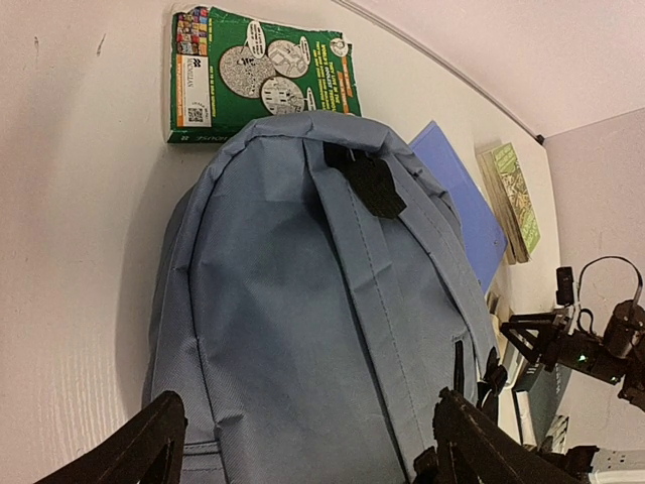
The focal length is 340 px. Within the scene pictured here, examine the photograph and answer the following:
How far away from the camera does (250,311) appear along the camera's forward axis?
206 millimetres

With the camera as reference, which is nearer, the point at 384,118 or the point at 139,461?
the point at 139,461

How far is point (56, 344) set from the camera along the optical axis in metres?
0.190

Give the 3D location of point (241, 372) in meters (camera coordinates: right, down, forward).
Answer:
(-0.041, 0.077, 0.180)

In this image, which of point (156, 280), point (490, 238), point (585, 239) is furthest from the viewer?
point (585, 239)

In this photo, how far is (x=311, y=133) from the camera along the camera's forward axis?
0.241 metres

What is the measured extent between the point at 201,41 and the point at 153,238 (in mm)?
174

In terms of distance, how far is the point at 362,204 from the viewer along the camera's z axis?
0.821 feet

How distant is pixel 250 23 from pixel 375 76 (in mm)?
189

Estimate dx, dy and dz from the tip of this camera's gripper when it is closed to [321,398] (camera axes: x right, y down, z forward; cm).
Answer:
(0.5, 6.4, 13.2)

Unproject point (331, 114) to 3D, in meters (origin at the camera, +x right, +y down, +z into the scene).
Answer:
(0.013, -0.095, 0.257)

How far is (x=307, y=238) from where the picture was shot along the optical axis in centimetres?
24.1

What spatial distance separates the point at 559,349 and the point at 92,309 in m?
0.535

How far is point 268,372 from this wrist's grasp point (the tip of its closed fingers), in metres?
0.116

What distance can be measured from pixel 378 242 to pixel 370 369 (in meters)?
0.098

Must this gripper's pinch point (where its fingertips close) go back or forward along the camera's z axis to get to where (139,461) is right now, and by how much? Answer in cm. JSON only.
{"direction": "back", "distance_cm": 3.3}

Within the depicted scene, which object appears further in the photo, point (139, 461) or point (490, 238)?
point (490, 238)

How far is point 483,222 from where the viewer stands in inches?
18.61

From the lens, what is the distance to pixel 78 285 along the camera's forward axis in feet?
0.677

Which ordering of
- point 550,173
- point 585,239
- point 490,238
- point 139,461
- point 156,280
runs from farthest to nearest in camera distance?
point 550,173 → point 585,239 → point 490,238 → point 156,280 → point 139,461

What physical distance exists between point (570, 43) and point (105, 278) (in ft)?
2.469

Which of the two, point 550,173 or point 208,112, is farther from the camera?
point 550,173

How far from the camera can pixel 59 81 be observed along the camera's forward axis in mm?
210

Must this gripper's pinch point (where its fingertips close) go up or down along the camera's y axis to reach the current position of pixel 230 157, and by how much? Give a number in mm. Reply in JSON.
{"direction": "up", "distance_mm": 98}

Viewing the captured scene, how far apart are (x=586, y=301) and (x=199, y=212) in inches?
34.74

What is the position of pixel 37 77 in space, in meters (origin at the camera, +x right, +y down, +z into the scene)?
(-0.229, -0.132, 0.199)

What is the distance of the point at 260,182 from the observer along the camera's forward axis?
0.732ft
